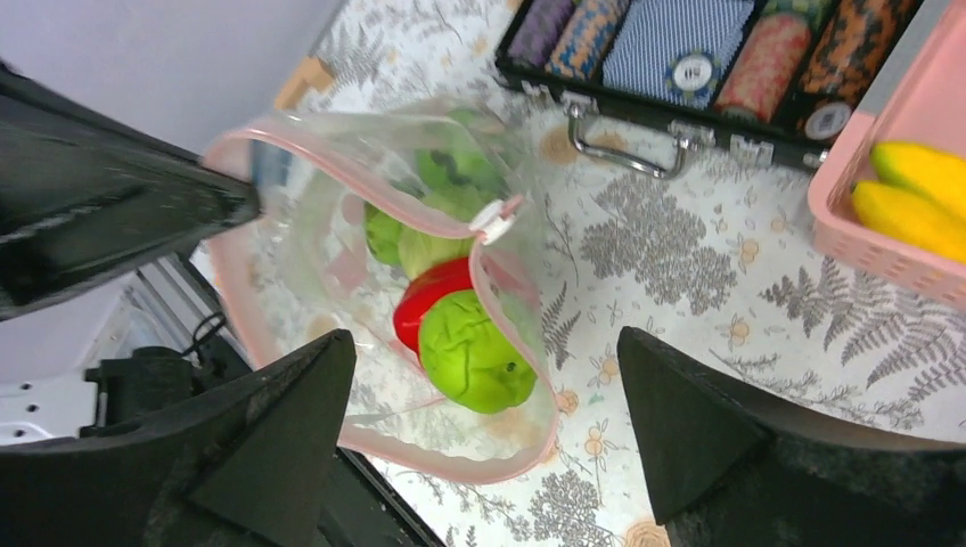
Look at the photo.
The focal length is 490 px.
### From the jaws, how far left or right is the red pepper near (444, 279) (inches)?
Left 1.0 in

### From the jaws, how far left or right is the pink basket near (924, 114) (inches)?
Right 11.4 in

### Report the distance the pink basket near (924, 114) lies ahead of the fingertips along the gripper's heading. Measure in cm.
21.0 cm

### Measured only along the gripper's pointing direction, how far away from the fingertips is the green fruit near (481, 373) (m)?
0.040 m

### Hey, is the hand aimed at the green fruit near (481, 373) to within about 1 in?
No

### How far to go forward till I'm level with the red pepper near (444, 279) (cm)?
11.1 cm

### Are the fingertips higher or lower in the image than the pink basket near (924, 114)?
Lower

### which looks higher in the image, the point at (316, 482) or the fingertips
The fingertips

